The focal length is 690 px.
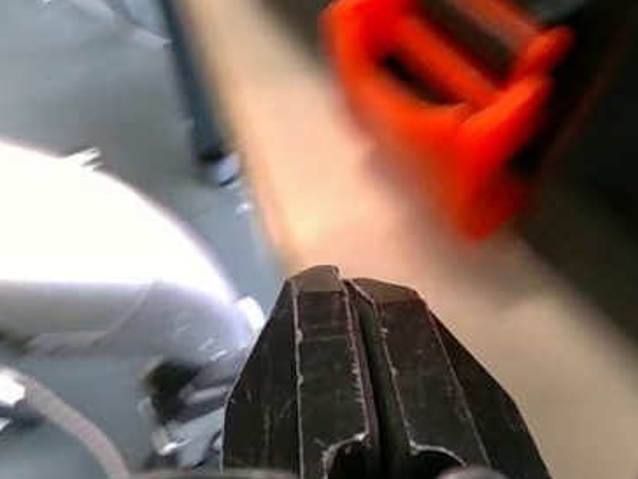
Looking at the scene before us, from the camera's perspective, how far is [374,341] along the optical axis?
0.257 feet

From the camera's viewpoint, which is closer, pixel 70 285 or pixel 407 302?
pixel 407 302

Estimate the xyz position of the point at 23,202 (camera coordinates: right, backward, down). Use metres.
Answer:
(-0.139, -0.325, -0.017)

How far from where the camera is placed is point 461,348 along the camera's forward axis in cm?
7.8

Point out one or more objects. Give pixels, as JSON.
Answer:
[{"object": "orange latch", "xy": [454, 67]}]

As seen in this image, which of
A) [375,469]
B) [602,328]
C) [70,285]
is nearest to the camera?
[375,469]

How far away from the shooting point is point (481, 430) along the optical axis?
6.6cm

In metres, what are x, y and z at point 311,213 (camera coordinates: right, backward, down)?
(-0.002, -0.160, -0.006)

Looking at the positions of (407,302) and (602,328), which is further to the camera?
(602,328)

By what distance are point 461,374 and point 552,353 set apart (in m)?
0.074

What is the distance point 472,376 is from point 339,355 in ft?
0.047

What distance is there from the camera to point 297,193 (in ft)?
0.538

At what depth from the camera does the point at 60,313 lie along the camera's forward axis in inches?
13.30

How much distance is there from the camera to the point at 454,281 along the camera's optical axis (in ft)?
0.491

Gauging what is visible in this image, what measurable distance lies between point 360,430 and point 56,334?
311 millimetres

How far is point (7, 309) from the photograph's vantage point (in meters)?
0.313

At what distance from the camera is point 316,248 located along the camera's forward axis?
0.510 ft

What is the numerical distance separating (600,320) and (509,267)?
21mm
